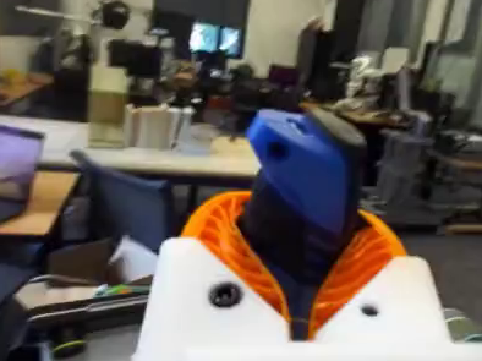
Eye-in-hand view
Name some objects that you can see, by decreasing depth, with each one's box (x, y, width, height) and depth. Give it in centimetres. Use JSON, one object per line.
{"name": "computer monitor", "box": [219, 27, 23, 31], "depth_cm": 668.5}
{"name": "computer monitor", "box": [190, 22, 30, 31], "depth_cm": 655.6}
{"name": "computer monitor", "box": [268, 65, 32, 22], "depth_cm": 580.8}
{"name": "wooden desk", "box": [300, 102, 110, 28], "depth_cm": 456.9}
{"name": "computer monitor", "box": [109, 39, 54, 39], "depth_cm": 397.3}
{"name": "dark blue chair", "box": [70, 151, 105, 101], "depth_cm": 148.6}
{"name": "cardboard box", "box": [16, 237, 142, 90], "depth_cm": 105.0}

